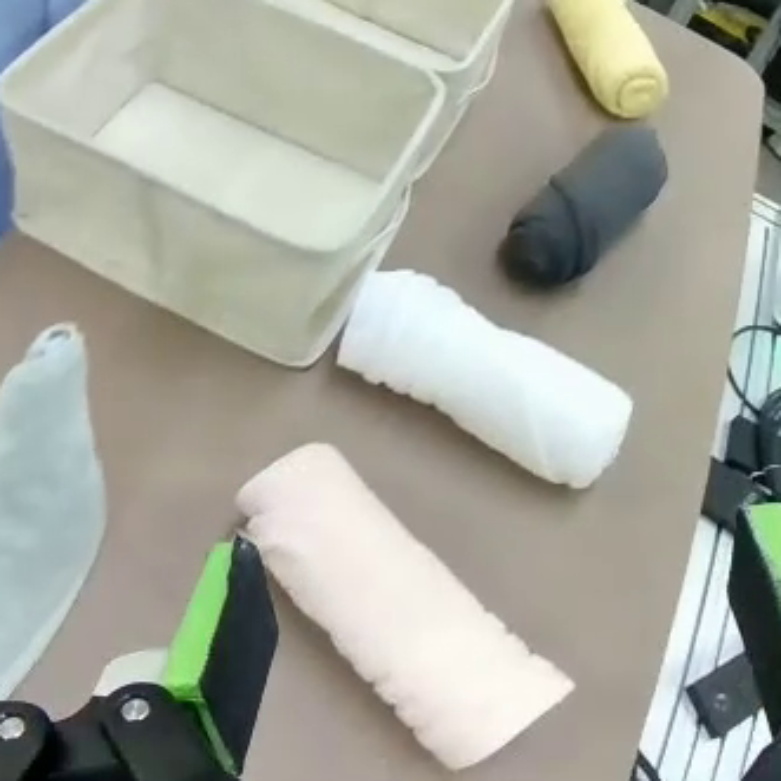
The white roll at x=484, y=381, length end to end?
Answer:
Estimated 210 mm.
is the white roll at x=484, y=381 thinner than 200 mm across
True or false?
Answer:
True.
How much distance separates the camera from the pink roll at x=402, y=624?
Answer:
The depth is 468 mm.
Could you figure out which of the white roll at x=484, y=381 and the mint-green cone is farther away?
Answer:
The white roll is further away.
